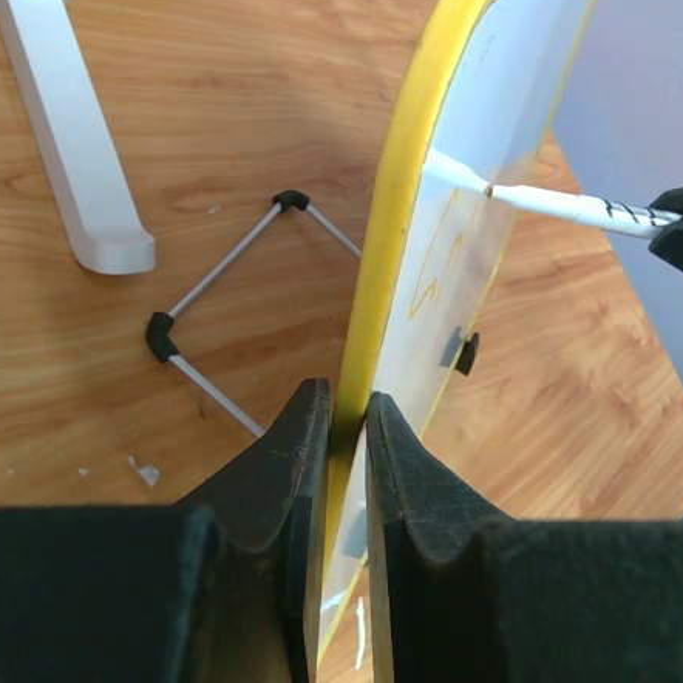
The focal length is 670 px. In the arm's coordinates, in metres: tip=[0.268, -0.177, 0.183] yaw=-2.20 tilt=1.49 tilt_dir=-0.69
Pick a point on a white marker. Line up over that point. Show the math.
White marker: pixel (618, 218)
Spot straight below the gripper: (346, 401)
Error right in the picture ≈ 0.084 m
Error up in the picture ≈ 0.081 m
Picture right, in the arm's axes = (cos(yaw), sin(yaw)) = (cos(-2.20), sin(-2.20)) = (-0.589, -0.808)
Picture up, in the arm's axes = (-sin(yaw), cos(yaw)) = (0.808, -0.589)
Move = error right × picture right + error up × picture up = 0.084 × (-0.589, -0.808) + 0.081 × (0.808, -0.589) = (0.016, -0.116) m
Goal = tip + move = (0.268, -0.177) + (0.016, -0.116) = (0.284, -0.293) m
Distance to move = √(0.016² + (-0.116)²) = 0.117 m
Lined up before the move (within 0.02 m)? 0.117 ≥ 0.02, so no
